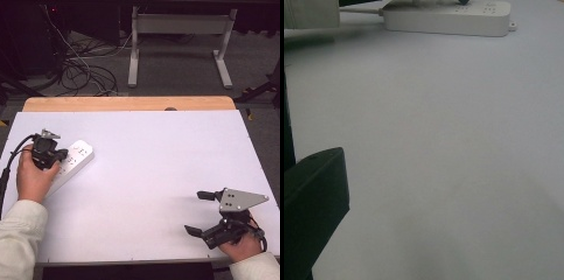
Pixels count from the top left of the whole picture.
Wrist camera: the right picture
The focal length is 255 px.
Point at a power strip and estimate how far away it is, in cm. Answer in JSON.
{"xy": [450, 16], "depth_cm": 37.5}
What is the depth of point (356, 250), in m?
0.157
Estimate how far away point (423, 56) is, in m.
0.341
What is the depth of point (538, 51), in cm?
34.2
